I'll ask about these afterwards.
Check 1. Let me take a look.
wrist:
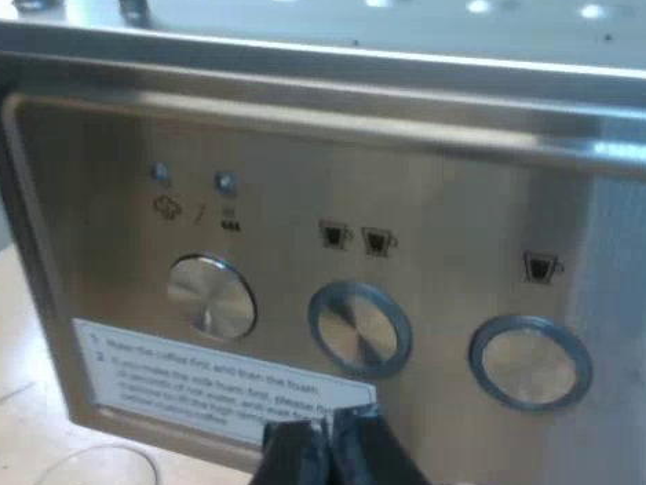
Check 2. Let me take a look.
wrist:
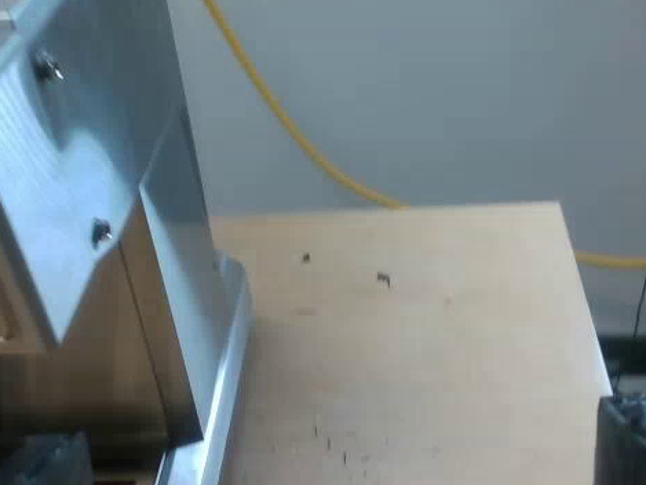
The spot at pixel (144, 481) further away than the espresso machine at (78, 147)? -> Yes.
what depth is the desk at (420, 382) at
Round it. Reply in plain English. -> Somewhere near 60 cm.
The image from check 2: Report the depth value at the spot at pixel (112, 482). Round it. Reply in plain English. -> That's 48 cm.
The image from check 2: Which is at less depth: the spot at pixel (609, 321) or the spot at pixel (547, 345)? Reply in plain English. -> That's the spot at pixel (547, 345).
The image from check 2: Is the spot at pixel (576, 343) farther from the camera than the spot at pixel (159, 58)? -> Yes.
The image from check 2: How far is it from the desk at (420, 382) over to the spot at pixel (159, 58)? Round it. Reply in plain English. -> Approximately 29 cm.
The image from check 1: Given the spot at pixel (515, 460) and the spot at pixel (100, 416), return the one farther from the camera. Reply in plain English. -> The farther one is the spot at pixel (100, 416).
